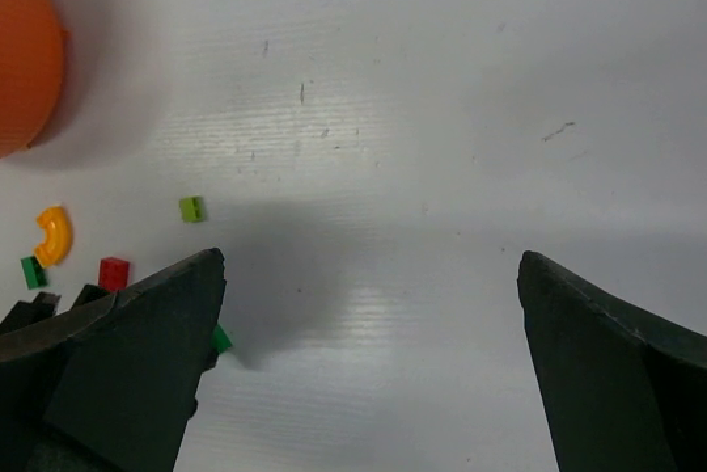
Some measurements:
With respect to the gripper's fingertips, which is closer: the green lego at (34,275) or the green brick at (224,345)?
green brick
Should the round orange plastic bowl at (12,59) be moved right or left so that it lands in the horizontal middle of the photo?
right
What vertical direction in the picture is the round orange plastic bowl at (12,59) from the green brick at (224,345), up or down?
up
